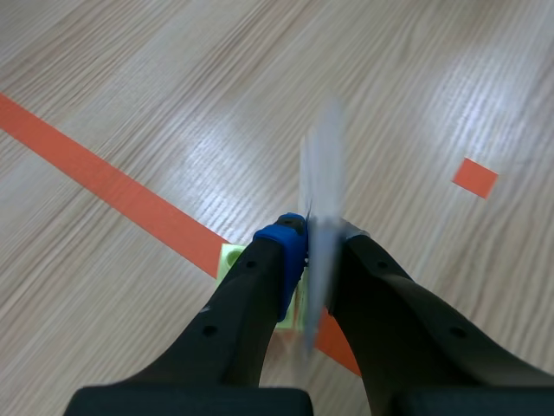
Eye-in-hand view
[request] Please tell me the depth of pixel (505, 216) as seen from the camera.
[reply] 18.4 centimetres
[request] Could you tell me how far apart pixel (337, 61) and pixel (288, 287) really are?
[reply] 18.2 centimetres
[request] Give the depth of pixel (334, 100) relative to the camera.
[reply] 22.3 centimetres
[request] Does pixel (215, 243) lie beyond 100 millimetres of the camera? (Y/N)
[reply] Y
